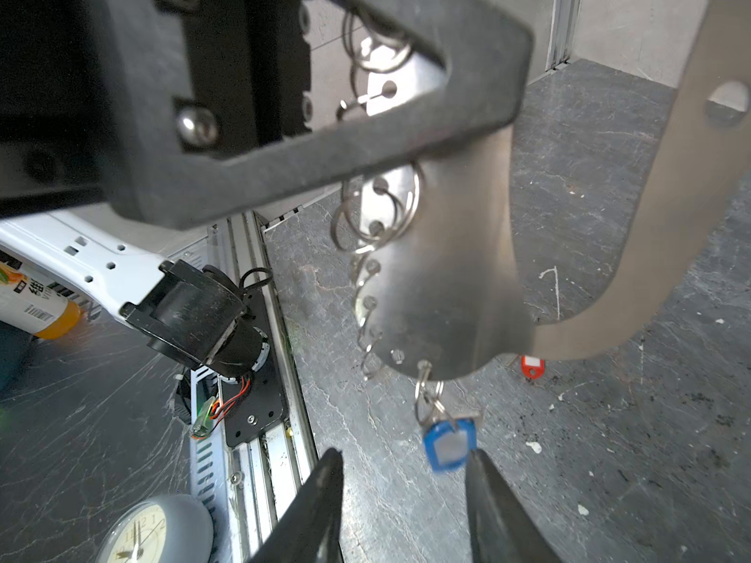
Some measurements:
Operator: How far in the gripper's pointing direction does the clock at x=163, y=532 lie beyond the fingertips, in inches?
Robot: 4 in.
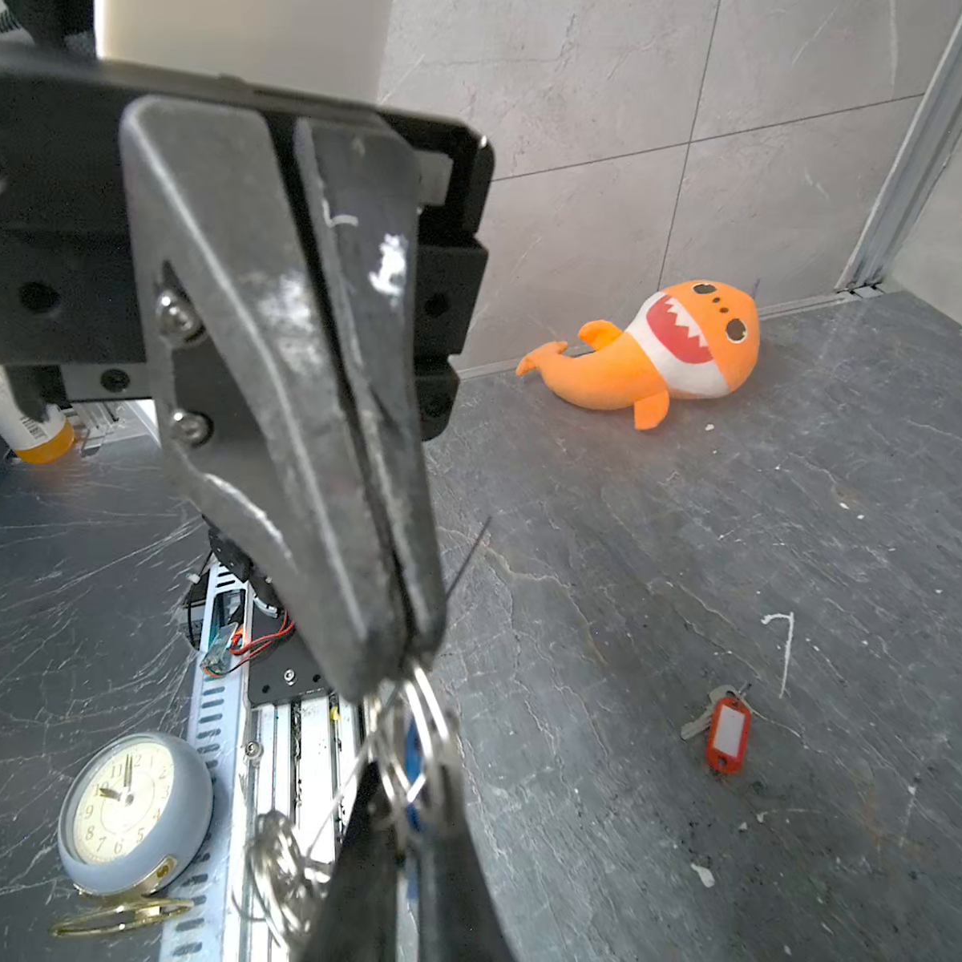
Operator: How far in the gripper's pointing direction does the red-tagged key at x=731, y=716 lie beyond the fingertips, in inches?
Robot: 8 in.
